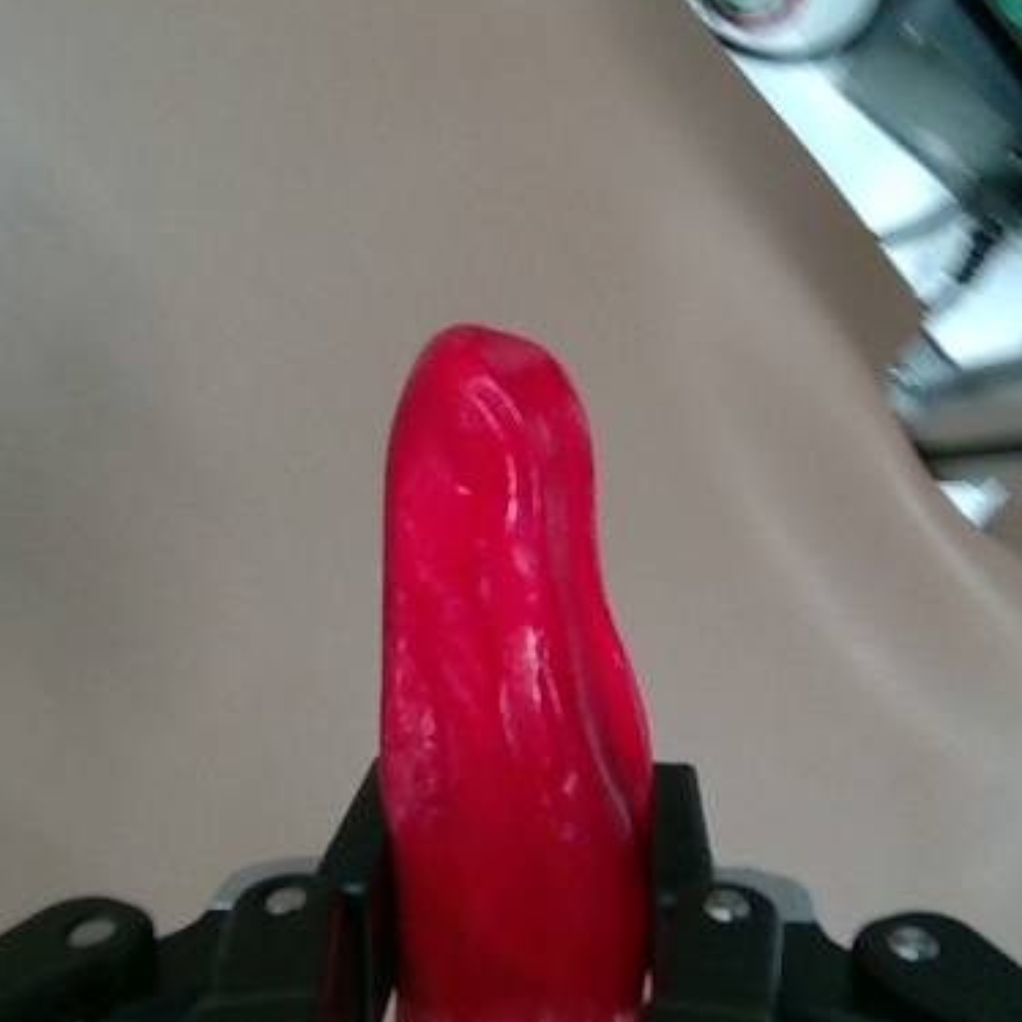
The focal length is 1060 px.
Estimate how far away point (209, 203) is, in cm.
36.6
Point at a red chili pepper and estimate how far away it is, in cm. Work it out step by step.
Location: (515, 758)
Edge pixels: (383, 715), (643, 715)
Apparent span = 643 - 383 = 260 px
Physical span: about 3.5 cm
Distance from the camera = focal length * physical span / apparent span = 1060 * 3.5 / 260 = 14.3 cm
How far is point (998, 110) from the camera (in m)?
0.455
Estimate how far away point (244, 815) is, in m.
0.358
